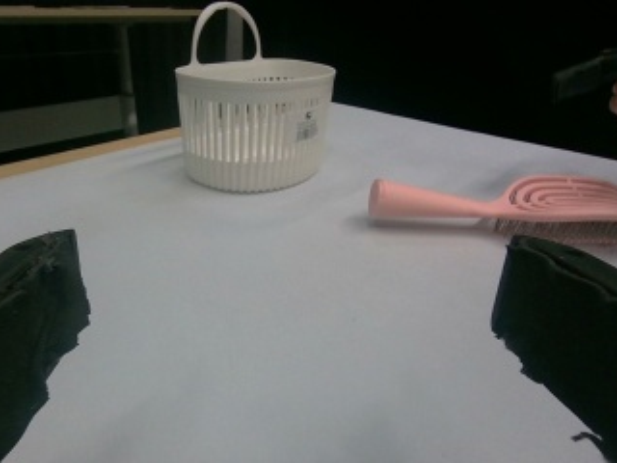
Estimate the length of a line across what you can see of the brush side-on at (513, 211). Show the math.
Actual span ≈ 4.6 cm
Opposite edges: (511, 235), (518, 181)
Apparent span = √((518 - 511)² + (235 - 181)²) = 54 px
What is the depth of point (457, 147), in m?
0.531
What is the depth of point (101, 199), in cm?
37.5
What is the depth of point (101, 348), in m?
0.217
